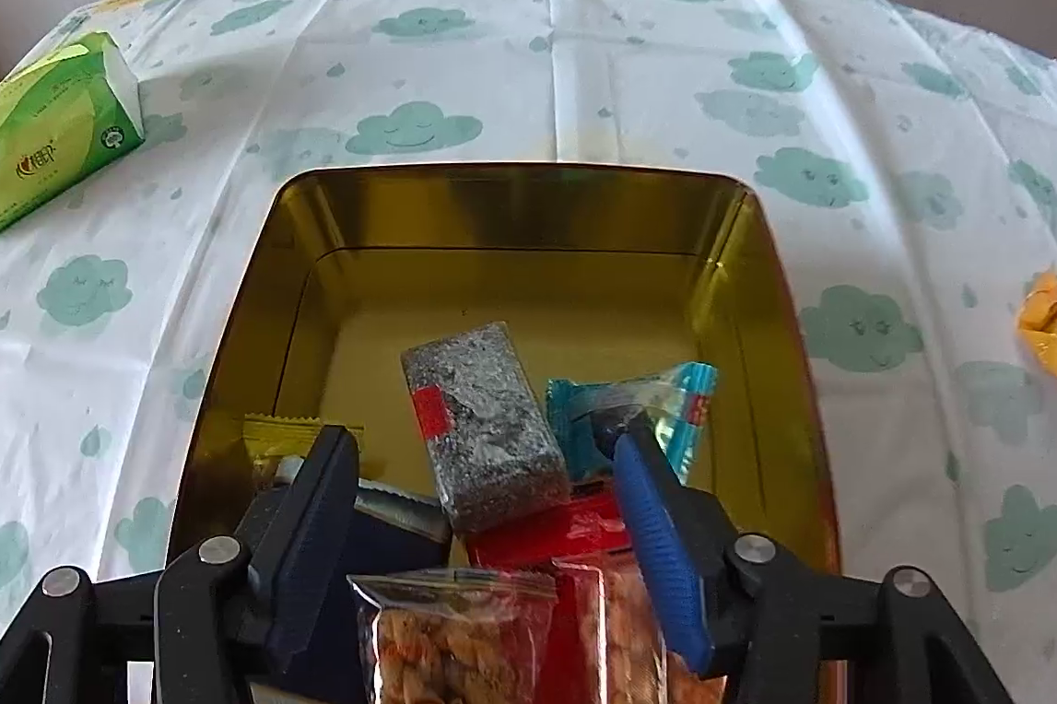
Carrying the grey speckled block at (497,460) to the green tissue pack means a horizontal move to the left in the frame.
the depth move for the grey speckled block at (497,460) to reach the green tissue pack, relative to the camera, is farther
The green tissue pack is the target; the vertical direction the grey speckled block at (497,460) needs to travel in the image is up.
